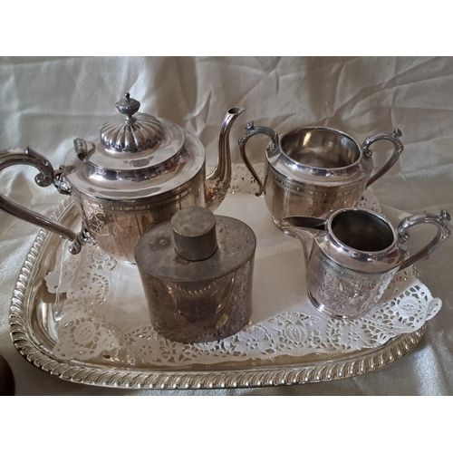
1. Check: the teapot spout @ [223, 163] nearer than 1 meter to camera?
Yes.
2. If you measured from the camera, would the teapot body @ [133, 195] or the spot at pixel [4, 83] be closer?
The teapot body @ [133, 195].
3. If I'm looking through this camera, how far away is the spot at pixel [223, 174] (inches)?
27.3 inches.
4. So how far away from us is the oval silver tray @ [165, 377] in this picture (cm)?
60.2 centimeters.
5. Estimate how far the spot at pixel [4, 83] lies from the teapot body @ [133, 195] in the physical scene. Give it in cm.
41.1 centimeters.
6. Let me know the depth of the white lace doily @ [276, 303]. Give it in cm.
65.9 centimeters.
